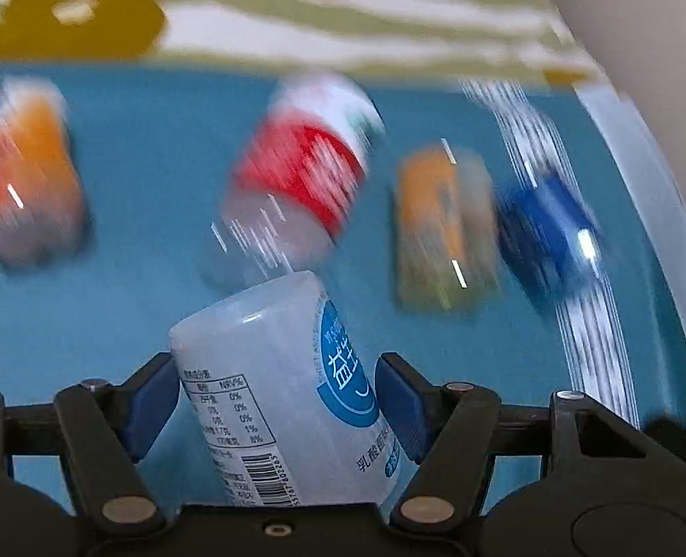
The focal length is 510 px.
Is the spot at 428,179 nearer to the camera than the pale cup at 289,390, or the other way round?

The pale cup at 289,390, I think.

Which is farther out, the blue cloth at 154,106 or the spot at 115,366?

The blue cloth at 154,106 is further.

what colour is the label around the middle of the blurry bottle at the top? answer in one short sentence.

the label is red.

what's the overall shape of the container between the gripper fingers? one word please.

cylindrical

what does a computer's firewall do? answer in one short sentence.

it filters network traffic to block unwanted connections.

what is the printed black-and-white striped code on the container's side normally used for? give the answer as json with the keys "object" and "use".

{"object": "barcode", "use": "scanning to identify a product"}

